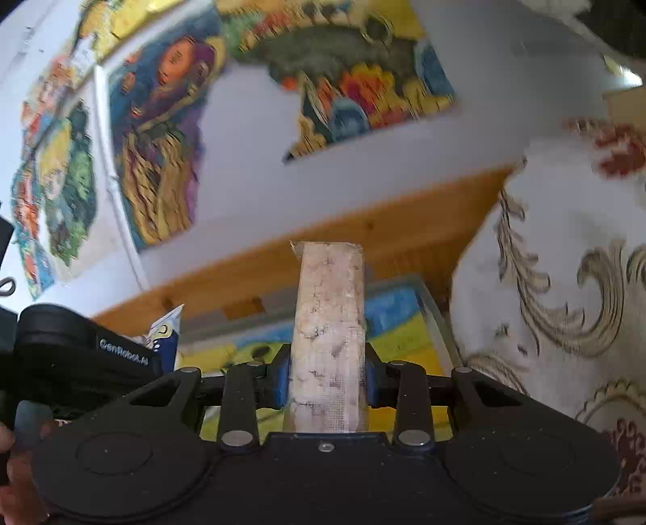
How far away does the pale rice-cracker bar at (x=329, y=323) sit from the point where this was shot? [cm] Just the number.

12.8

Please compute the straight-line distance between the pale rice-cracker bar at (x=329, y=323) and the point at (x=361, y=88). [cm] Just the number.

32.9

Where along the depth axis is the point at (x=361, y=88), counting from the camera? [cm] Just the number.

32.6

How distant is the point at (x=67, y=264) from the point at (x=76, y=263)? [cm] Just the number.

4.6

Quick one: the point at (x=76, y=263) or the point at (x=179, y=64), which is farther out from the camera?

point at (x=76, y=263)

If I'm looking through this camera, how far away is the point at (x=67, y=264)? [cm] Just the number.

48.0

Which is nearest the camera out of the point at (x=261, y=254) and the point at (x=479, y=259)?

point at (x=479, y=259)

